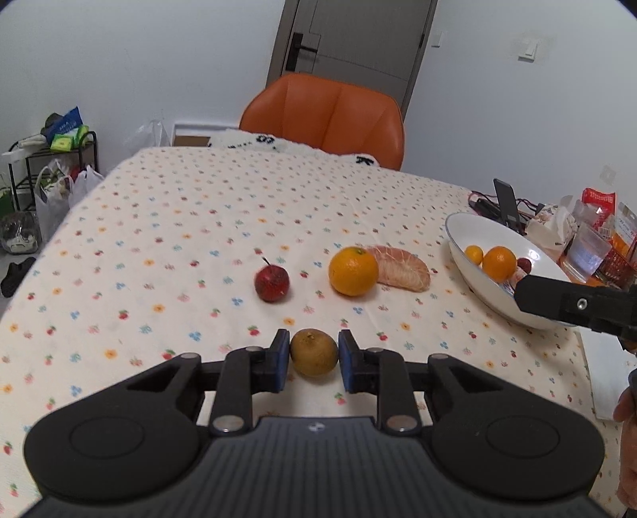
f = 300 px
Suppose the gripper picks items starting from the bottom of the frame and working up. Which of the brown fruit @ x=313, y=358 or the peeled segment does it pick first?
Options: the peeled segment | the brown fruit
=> the brown fruit
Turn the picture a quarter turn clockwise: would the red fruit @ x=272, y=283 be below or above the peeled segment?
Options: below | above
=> above
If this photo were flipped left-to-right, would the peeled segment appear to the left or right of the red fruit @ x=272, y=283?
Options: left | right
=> left
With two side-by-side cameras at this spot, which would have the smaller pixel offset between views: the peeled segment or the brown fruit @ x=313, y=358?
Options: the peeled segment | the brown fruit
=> the peeled segment
